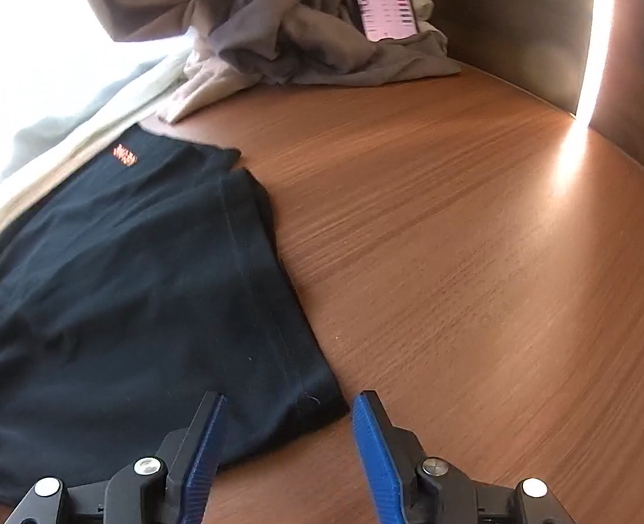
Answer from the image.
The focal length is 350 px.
Which lies at a shorter distance from the camera: the spot at pixel (24, 142) or the wooden desk @ (484, 266)? Reply in plain English.
Of the wooden desk @ (484, 266) and the spot at pixel (24, 142), the one nearer the lens is the wooden desk @ (484, 266).
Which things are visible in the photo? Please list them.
Folded and bunched fabrics, a wood-grain surface, gripper fingers, a pink patterned item
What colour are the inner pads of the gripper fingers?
The inner pads of the gripper fingers are blue.
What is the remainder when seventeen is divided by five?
The remainder is two.
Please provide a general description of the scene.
The photo shows a wood-grain surface with a dark garment lying on the left and a pile of other fabrics towards the back. Two gripper fingers reach in from the bottom edge. Bright light enters at the upper left, and a narrow strip of light shines at the upper right.
